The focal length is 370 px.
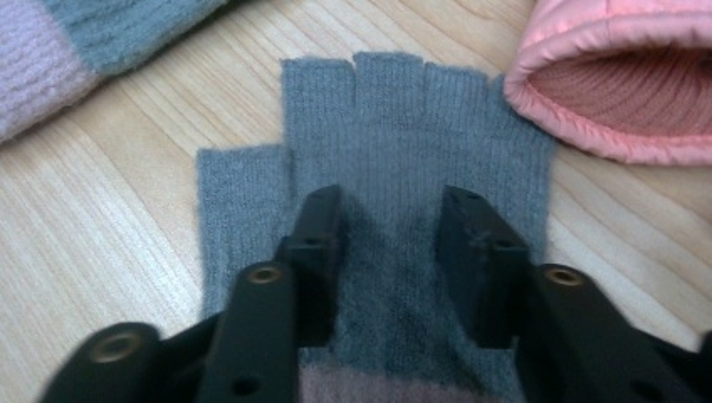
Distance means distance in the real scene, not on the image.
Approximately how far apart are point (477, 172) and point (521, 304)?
0.04 metres

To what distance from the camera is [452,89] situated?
0.11 metres

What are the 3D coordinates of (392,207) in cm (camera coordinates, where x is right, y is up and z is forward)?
(1.0, -0.2, 9.8)

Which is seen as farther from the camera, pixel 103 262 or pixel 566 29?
pixel 103 262

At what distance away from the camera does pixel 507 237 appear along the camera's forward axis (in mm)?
70

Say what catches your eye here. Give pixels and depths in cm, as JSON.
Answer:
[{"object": "matching knit glove", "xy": [403, 118], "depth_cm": 10.6}]

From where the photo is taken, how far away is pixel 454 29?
142mm

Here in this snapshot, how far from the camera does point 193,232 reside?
119 mm

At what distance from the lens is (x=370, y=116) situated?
106 mm

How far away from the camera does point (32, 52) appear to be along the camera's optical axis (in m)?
0.13

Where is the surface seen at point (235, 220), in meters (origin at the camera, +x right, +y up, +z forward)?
(-0.033, -0.005, 0.100)

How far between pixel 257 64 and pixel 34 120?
8.1 cm

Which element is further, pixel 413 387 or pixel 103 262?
pixel 103 262

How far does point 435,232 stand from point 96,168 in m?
0.12

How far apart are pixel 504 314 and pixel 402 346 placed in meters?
0.03

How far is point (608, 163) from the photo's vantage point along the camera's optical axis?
0.399ft

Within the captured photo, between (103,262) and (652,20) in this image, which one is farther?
(103,262)

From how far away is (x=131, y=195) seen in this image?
12.4cm
